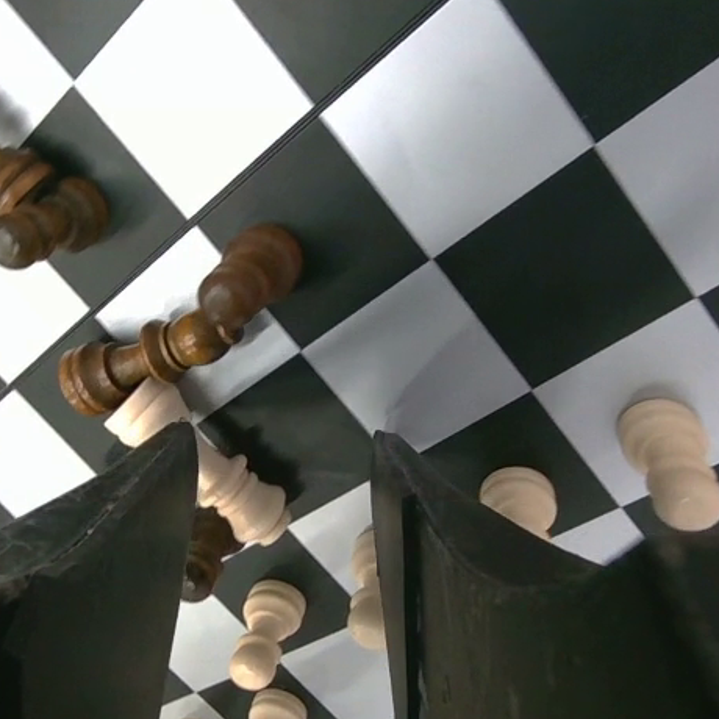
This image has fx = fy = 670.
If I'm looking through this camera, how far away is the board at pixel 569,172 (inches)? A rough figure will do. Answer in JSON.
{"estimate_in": 5}
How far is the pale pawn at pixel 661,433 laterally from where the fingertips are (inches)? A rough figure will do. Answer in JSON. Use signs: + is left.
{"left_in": -3}
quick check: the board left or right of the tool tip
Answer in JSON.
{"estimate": "right"}
